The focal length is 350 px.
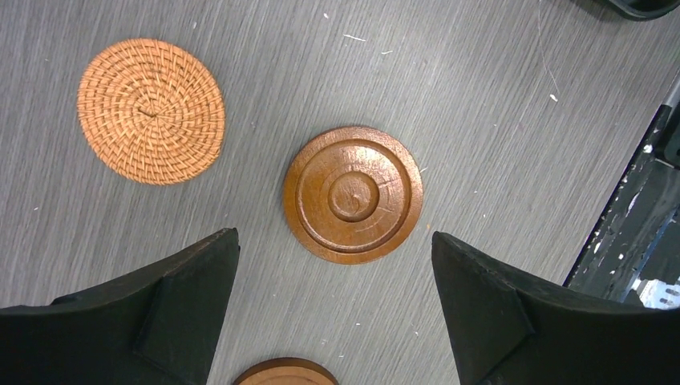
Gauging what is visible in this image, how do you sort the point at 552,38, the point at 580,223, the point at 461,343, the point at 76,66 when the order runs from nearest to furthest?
1. the point at 461,343
2. the point at 76,66
3. the point at 552,38
4. the point at 580,223

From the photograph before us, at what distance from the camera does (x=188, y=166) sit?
0.824 feet

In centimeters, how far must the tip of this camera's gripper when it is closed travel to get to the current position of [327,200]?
12.0

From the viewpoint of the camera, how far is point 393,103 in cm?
26.6

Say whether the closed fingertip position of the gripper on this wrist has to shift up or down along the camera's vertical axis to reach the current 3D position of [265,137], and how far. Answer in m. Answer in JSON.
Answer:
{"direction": "up", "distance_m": 0.061}

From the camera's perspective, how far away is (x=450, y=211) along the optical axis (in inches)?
11.53

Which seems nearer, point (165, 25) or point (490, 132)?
point (165, 25)

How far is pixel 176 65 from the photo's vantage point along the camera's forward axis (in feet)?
0.767

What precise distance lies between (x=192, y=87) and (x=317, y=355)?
0.243 meters

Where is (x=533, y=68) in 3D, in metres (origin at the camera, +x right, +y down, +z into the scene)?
(0.155, -0.101, 0.274)

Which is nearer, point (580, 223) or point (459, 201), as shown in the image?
point (459, 201)

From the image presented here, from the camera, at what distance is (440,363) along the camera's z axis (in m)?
0.327

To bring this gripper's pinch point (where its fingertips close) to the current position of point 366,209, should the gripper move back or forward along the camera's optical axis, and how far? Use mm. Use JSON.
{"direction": "forward", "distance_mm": 126}

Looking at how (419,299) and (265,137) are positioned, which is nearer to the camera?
(265,137)

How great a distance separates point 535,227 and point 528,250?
0.022 meters

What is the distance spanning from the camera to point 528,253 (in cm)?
31.2

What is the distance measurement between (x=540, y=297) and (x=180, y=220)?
0.252m

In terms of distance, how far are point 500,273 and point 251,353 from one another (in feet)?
0.864

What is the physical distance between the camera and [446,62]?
265mm

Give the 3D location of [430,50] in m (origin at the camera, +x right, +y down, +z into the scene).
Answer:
(0.069, -0.109, 0.261)

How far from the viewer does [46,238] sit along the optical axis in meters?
0.254

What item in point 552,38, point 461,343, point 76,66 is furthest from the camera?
point 552,38

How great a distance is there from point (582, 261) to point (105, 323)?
1.232ft

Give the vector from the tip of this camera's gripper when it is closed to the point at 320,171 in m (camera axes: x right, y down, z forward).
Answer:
(-0.012, -0.036, 0.112)

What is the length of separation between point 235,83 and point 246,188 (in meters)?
0.078

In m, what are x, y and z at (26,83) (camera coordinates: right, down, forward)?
(-0.210, -0.075, 0.230)

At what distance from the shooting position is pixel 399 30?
0.255m
